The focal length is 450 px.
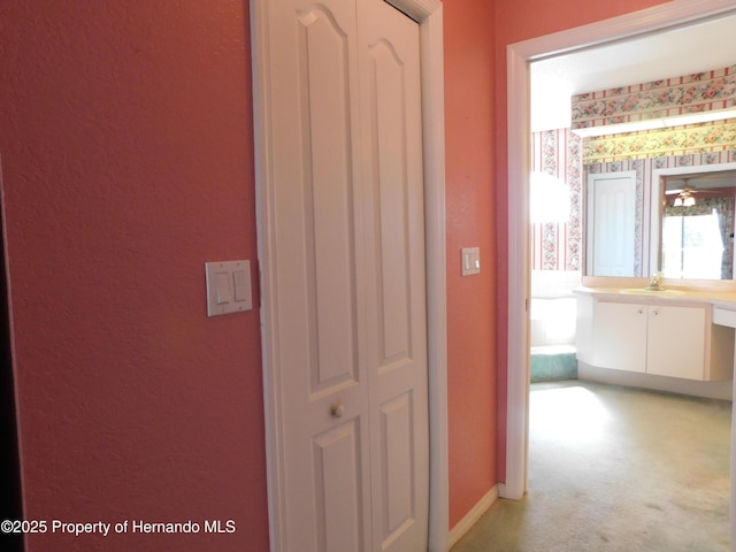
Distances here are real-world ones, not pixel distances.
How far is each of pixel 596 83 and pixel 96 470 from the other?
14.1ft

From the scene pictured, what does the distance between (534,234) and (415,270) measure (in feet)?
12.5

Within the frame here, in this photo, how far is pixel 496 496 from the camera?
2.23m

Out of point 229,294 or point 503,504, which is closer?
point 229,294

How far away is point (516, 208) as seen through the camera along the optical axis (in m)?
2.13

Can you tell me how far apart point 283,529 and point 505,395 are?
56.4 inches

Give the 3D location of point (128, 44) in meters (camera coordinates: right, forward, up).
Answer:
(-0.42, 0.78, 0.41)

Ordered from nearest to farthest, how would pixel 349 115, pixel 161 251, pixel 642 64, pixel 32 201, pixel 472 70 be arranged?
pixel 32 201, pixel 161 251, pixel 349 115, pixel 472 70, pixel 642 64

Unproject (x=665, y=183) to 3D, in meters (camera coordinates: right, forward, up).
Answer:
(2.57, 3.85, 0.80)

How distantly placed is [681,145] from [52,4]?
4.45 metres

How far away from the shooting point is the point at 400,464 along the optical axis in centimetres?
160

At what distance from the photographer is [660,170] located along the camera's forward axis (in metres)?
3.88

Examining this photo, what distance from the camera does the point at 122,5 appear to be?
0.77 meters

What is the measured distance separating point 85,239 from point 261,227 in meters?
0.36

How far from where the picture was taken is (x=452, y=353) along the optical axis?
1864 millimetres

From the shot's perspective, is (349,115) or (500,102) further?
(500,102)

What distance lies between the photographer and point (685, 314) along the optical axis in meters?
3.40

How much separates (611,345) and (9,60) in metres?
4.16

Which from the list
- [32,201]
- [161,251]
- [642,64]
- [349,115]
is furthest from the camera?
[642,64]

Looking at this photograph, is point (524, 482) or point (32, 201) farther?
point (524, 482)

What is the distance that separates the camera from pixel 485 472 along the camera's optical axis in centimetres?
216

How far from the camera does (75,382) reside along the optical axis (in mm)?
724

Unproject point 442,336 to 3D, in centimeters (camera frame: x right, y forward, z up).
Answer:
(29, 175, -24)
